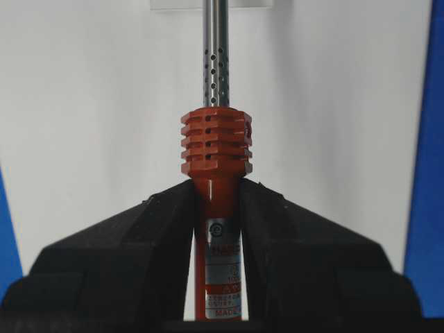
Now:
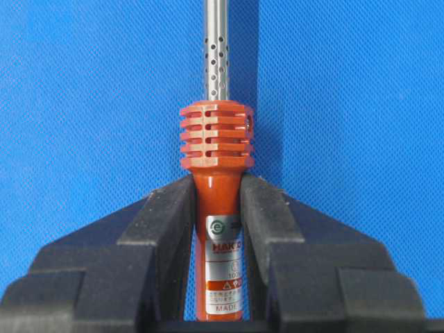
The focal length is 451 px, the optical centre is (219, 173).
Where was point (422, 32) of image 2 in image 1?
out of view
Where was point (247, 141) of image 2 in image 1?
moved
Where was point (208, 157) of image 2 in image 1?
moved
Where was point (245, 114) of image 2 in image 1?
moved
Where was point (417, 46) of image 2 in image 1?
out of view
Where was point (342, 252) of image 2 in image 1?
on the gripper
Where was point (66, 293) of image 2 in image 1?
on the gripper
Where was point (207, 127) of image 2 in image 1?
moved
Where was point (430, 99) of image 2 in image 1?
out of view
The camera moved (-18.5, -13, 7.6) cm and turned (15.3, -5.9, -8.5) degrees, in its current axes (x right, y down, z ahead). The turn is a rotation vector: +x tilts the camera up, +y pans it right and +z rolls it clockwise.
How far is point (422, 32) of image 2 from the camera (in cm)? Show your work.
In image 1: out of view, so can't triangulate
Estimated depth ~ 15.6 cm
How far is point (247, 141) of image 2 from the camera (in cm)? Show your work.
In image 1: it moved, so can't triangulate
Estimated depth ~ 15.4 cm
